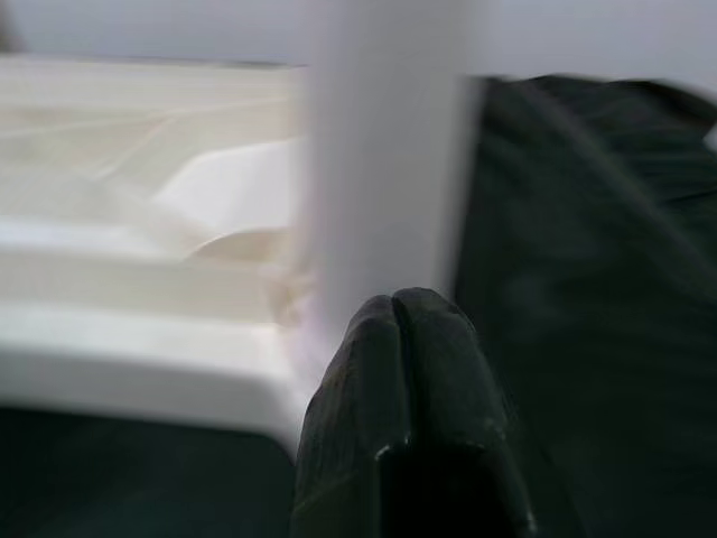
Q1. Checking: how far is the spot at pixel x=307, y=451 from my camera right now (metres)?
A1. 0.065 m

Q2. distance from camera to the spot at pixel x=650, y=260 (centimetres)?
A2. 27.3 cm

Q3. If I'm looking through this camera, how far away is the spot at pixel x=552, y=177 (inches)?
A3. 13.9 in

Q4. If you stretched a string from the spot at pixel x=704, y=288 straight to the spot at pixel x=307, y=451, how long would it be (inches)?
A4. 10.9 in

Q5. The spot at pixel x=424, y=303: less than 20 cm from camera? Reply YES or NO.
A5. YES

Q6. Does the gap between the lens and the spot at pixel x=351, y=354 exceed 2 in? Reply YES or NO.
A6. YES

